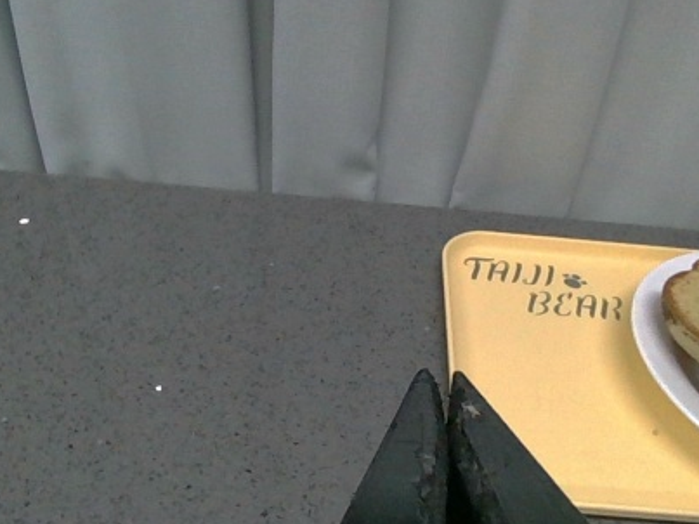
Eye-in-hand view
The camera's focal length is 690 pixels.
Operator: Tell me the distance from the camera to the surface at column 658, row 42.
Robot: Its depth is about 47.5 cm.
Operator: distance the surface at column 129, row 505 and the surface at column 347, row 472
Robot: My estimate is 10.8 cm.
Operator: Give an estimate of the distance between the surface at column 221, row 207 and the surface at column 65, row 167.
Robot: Estimated: 13.9 cm.
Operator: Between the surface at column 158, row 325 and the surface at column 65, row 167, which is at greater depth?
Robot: That would be the surface at column 65, row 167.
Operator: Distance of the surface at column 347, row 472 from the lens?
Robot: The depth is 35.5 cm.
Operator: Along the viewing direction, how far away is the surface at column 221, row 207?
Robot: Its depth is about 54.9 cm.
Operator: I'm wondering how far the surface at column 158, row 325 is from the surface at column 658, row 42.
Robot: Just about 38.8 cm.
